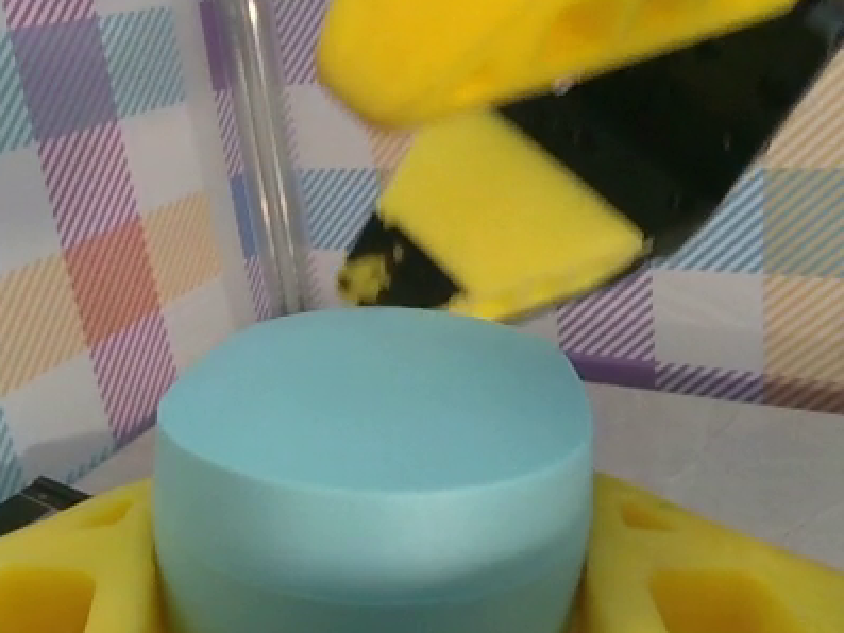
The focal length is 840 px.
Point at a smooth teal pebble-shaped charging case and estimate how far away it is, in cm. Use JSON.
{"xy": [373, 474], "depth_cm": 6.1}
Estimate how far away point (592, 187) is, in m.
0.18
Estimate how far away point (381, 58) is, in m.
0.10
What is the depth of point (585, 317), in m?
0.76
